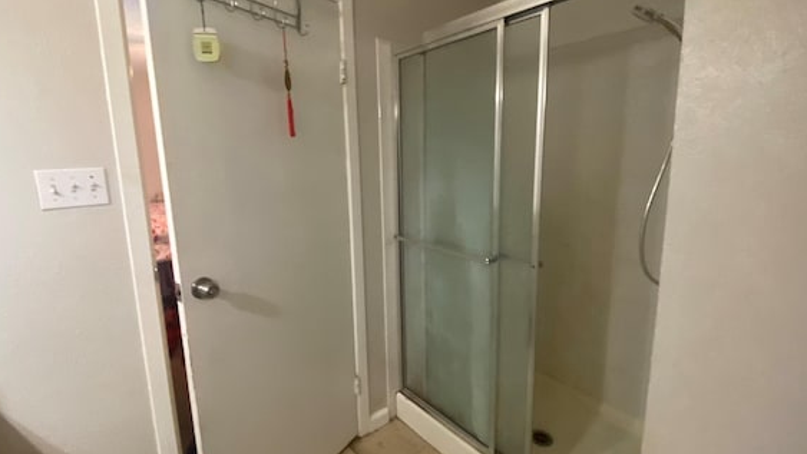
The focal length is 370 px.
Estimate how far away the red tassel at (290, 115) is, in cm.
132.7
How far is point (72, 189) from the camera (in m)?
1.087
